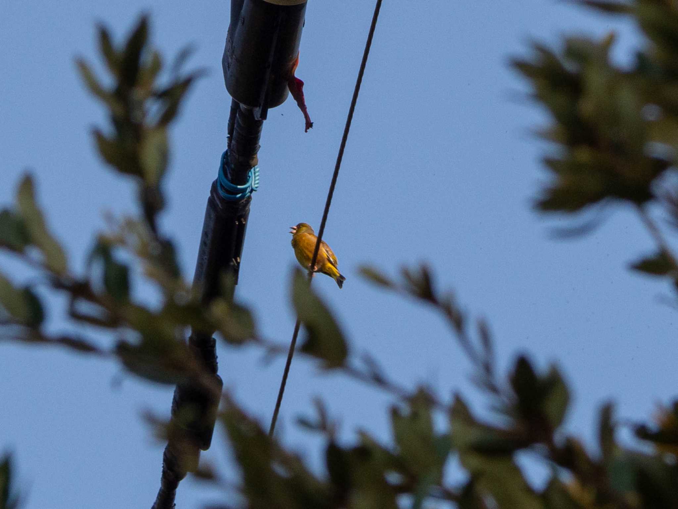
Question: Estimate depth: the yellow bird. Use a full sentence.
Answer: The yellow bird sits 2.09 m from the camera.

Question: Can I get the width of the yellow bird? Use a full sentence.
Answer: Edge to edge, the yellow bird spans 0.05 m.

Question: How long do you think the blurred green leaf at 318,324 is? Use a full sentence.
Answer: In real life, the blurred green leaf at 318,324 is about 0.06 m long.

